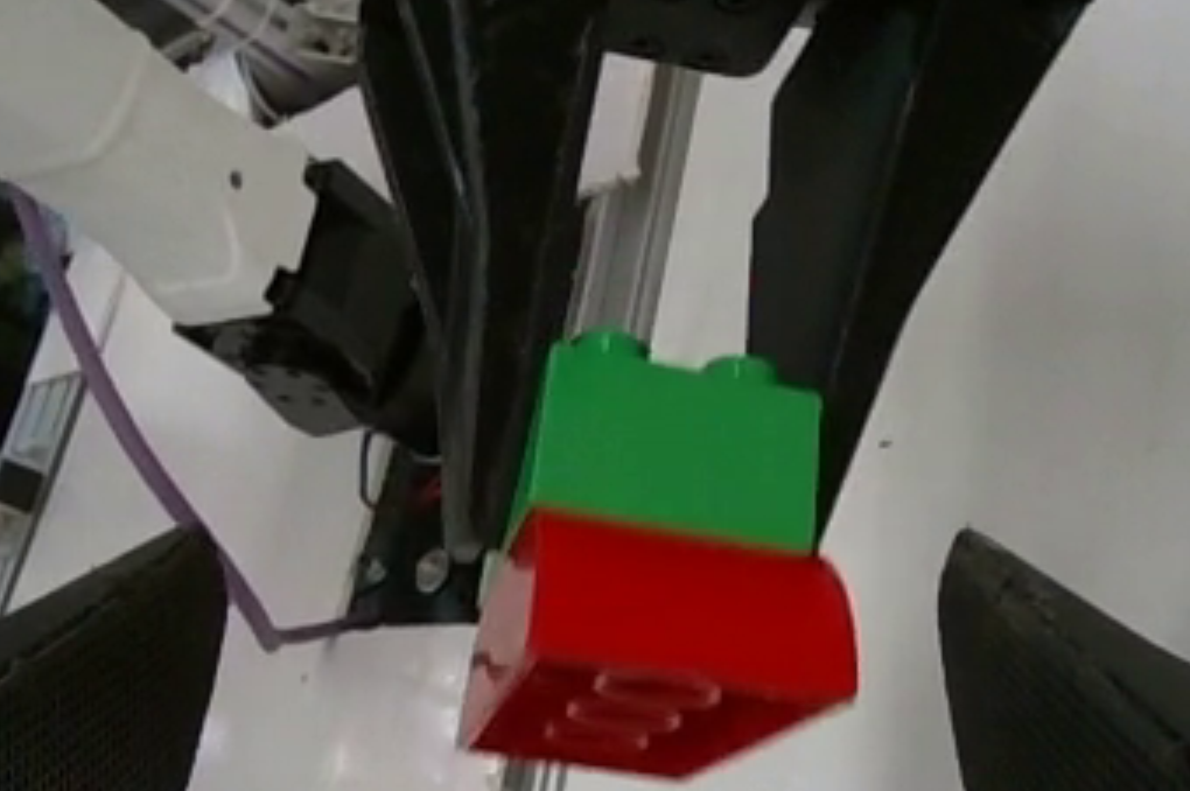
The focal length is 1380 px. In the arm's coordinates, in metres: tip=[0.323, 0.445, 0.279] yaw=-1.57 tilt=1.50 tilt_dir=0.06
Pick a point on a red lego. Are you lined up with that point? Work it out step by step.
Red lego: pixel (631, 652)
Going straight down, the gripper lands at: (580, 554)
Offset right in the image ≈ 0.014 m
Offset up in the image ≈ -0.018 m
Image right, in the arm's axes = (cos(yaw), sin(yaw)) = (cos(-1.57), sin(-1.57)) = (0.001, -1.000)
Image up, in the arm's axes = (-sin(yaw), cos(yaw)) = (1.000, 0.001)
Move = offset right * image right + offset up * image up = 0.014 * (0.001, -1.000) + (-0.018) * (1.000, 0.001) = (-0.018, -0.014) m
Goal = tip + move = (0.323, 0.445) + (-0.018, -0.014) = (0.305, 0.431) m
Length of the move = sqrt((-0.018)^2 + (-0.014)^2) = 0.023 m
Lined up (within 0.02 m)? 0.023 >= 0.02, so no
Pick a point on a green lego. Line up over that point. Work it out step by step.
Green lego: pixel (642, 442)
Going straight down, the gripper lands at: (580, 554)
Offset right in the image ≈ 0.009 m
Offset up in the image ≈ 0.011 m
Image right, in the arm's axes = (cos(yaw), sin(yaw)) = (cos(-1.57), sin(-1.57)) = (0.001, -1.000)
Image up, in the arm's axes = (-sin(yaw), cos(yaw)) = (1.000, 0.001)
Move = offset right * image right + offset up * image up = 0.009 * (0.001, -1.000) + 0.011 * (1.000, 0.001) = (0.011, -0.009) m
Goal = tip + move = (0.323, 0.445) + (0.011, -0.009) = (0.334, 0.436) m
Length of the move = sqrt(0.011^2 + (-0.009)^2) = 0.014 m
Already lined up (within 0.02 m)? 0.014 < 0.02, so yes
